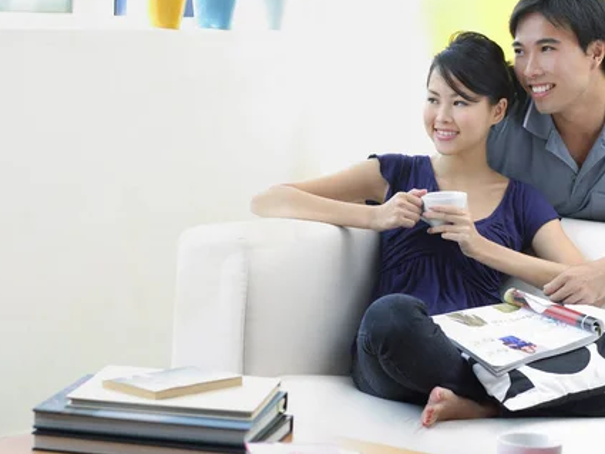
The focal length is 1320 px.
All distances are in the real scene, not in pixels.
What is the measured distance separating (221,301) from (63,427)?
2.33 ft

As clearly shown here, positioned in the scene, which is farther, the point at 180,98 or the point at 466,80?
the point at 180,98

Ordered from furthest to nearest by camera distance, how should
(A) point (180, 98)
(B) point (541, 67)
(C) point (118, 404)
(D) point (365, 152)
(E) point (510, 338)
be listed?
(D) point (365, 152)
(A) point (180, 98)
(B) point (541, 67)
(E) point (510, 338)
(C) point (118, 404)

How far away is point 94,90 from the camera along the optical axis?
10.7 ft

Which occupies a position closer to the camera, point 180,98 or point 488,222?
point 488,222

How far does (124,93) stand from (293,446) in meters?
1.85

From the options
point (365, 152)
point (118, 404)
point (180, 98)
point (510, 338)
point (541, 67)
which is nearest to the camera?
point (118, 404)

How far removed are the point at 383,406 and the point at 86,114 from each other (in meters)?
1.28

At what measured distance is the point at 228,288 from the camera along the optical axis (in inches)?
95.4

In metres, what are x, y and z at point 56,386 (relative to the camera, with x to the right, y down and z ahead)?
(-0.60, 0.39, 3.26)

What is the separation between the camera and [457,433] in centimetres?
219

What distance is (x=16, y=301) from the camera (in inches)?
123

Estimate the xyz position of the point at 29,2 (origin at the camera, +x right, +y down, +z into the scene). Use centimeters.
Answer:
(-73, -60, 355)

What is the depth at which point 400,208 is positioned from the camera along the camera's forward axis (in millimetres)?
2546

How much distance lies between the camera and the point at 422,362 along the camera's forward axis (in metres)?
2.24

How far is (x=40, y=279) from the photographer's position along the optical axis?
10.4 feet

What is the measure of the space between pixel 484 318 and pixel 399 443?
0.32 meters

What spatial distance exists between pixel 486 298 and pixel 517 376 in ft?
1.40

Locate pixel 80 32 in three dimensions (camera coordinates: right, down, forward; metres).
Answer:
(-0.53, -0.47, 3.19)

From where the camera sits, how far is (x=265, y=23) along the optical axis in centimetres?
406

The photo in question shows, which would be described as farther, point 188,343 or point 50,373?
point 50,373

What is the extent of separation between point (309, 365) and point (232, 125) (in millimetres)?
1347

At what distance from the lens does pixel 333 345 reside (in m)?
2.57
